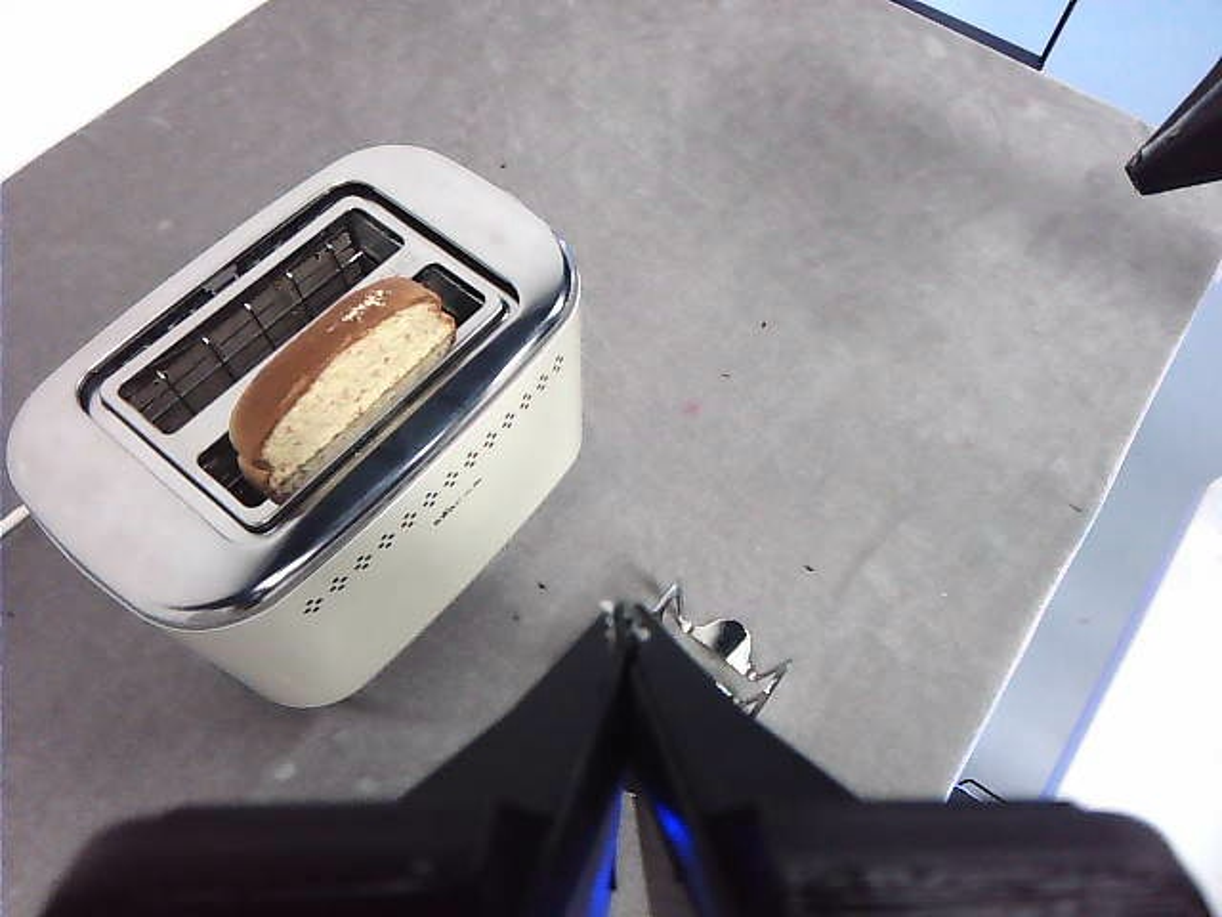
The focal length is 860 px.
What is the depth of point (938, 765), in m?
0.490
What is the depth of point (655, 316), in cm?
62.5
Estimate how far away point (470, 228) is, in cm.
42.5
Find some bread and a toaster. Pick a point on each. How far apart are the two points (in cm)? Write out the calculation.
Bread: at (358, 358), depth ≈ 36.0 cm
Toaster: at (302, 591), depth ≈ 35.8 cm
Offset across the image ≈ 9.9 cm
Depth offset = 36.0 - 35.8 = 0.2 cm
Straight-line distance = √(offset across the image² + depth offset²) = √(9.9² + 0.2²) = 9.9 cm
